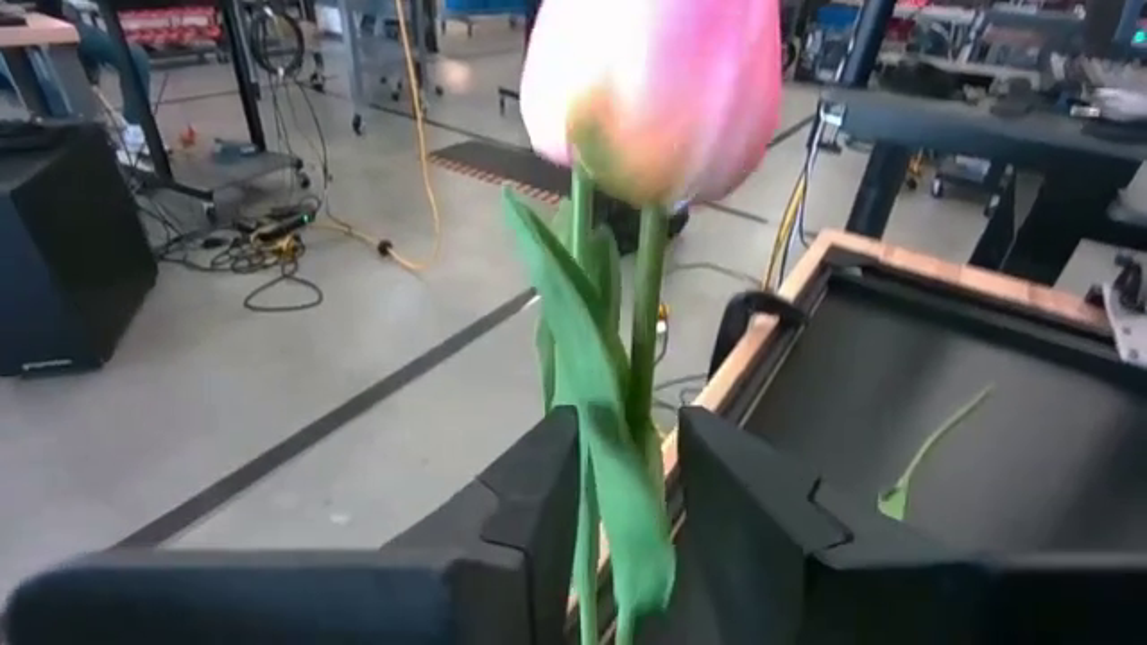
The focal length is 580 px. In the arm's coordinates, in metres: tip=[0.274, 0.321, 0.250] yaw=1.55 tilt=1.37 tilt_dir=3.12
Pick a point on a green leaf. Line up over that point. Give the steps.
Green leaf: pixel (635, 520)
Where the gripper would land: (628, 476)
Gap right in the image: about 0.001 m
Gap up in the image: about -0.003 m
Image right, in the arm's axes = (cos(yaw), sin(yaw)) = (cos(1.55), sin(1.55)) = (0.021, 1.000)
Image up, in the arm's axes = (-sin(yaw), cos(yaw)) = (-1.000, 0.021)
Move = gap right * image right + gap up * image up = 0.001 * (0.021, 1.000) + (-0.003) * (-1.000, 0.021) = (0.003, 0.001) m
Goal = tip + move = (0.274, 0.321) + (0.003, 0.001) = (0.277, 0.322) m
Length of the move = sqrt(0.003^2 + 0.001^2) = 0.003 m
Lined up before the move (within 0.02 m)? 0.003 < 0.02, so yes
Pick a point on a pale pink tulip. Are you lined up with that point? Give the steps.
Pale pink tulip: pixel (651, 74)
Where the gripper would land: (628, 476)
Gap right in the image: about 0.000 m
Gap up in the image: about 0.018 m
Image right, in the arm's axes = (cos(yaw), sin(yaw)) = (cos(1.55), sin(1.55)) = (0.021, 1.000)
Image up, in the arm's axes = (-sin(yaw), cos(yaw)) = (-1.000, 0.021)
Move = gap right * image right + gap up * image up = 0.000 * (0.021, 1.000) + 0.018 * (-1.000, 0.021) = (-0.018, 0.000) m
Goal = tip + move = (0.274, 0.321) + (-0.018, 0.000) = (0.256, 0.321) m
Length of the move = sqrt((-0.018)^2 + 0.000^2) = 0.018 m
Lined up (within 0.02 m)? 0.018 < 0.02, so yes
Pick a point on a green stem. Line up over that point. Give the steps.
Green stem: pixel (655, 217)
Where the gripper would land: (628, 476)
Gap right in the image: about 0.003 m
Gap up in the image: about 0.020 m
Image right, in the arm's axes = (cos(yaw), sin(yaw)) = (cos(1.55), sin(1.55)) = (0.021, 1.000)
Image up, in the arm's axes = (-sin(yaw), cos(yaw)) = (-1.000, 0.021)
Move = gap right * image right + gap up * image up = 0.003 * (0.021, 1.000) + 0.020 * (-1.000, 0.021) = (-0.020, 0.003) m
Goal = tip + move = (0.274, 0.321) + (-0.020, 0.003) = (0.254, 0.324) m
Length of the move = sqrt((-0.020)^2 + 0.003^2) = 0.02022 m
Lined up before the move (within 0.02 m)? 0.02022 >= 0.02, so no
